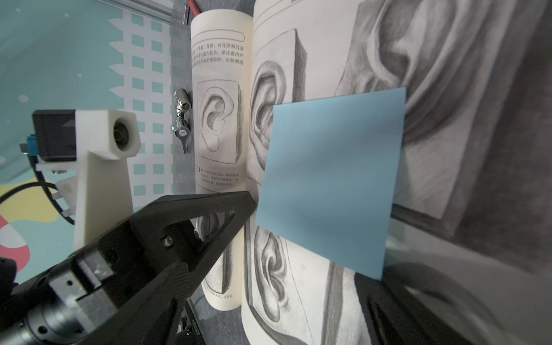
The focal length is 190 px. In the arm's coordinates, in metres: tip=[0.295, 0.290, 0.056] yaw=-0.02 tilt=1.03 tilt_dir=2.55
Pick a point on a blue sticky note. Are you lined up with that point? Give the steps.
Blue sticky note: at (329, 185)
Spot straight below the gripper: (319, 259)
Error right in the image ~ 0.010 m
Error up in the image ~ 0.042 m
Image right, in the arm's axes = (cos(yaw), sin(yaw)) = (cos(-0.02), sin(-0.02)) = (1.000, -0.020)
Image up, in the arm's axes = (-sin(yaw), cos(yaw)) = (0.020, 1.000)
Move = error right * image right + error up * image up = 0.010 * (1.000, -0.020) + 0.042 * (0.020, 1.000) = (0.011, 0.042) m
New position = tip + move = (0.295, 0.290) + (0.011, 0.042) = (0.306, 0.332) m
Distance to move = sqrt(0.011**2 + 0.042**2) = 0.043 m
Lined up (within 0.02 m)? 0.043 >= 0.02, so no
